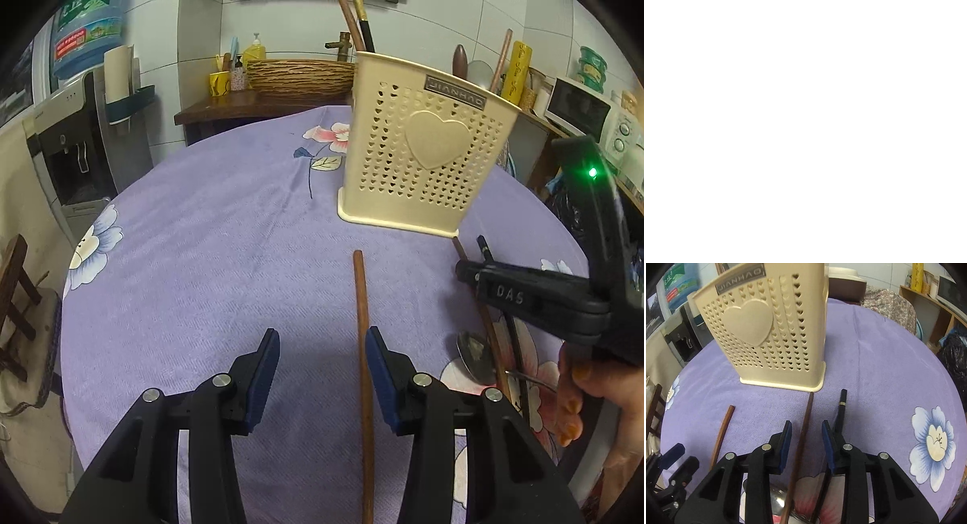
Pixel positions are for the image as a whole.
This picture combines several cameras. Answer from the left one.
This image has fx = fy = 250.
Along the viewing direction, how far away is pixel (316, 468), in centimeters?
10.0 centimeters
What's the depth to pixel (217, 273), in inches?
7.0 inches
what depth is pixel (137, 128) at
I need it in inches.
21.9 inches
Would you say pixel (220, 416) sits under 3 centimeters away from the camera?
no
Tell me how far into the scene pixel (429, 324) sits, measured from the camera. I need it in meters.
0.167 meters
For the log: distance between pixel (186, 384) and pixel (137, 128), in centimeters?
89.0 centimeters
